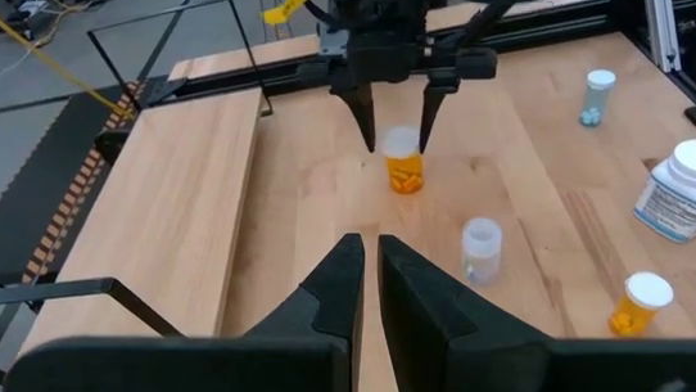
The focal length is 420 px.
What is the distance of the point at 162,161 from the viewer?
52.6 cm

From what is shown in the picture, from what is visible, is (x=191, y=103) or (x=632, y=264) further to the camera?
(x=191, y=103)

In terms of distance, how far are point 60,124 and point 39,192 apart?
63.4cm

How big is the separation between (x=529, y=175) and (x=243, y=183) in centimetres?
31.8

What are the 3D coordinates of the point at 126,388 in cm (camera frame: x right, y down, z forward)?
(-2.0, 1.7, 3.6)

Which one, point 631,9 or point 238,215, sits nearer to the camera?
point 238,215

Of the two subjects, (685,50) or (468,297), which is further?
(685,50)

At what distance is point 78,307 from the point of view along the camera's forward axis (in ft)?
1.292

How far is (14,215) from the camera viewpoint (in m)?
1.939

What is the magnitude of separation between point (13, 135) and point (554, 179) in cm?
323.6

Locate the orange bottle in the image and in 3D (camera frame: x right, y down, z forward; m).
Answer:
(403, 166), at (0.058, -0.031, 0.441)

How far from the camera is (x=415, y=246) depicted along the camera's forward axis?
42.7 centimetres

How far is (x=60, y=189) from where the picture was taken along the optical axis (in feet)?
6.577

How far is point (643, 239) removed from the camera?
388 mm

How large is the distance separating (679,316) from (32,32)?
5127 mm

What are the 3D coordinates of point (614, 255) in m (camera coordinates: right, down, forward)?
(0.239, 0.053, 0.383)

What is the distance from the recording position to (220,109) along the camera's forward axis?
580mm

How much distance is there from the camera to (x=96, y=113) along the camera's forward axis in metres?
2.448
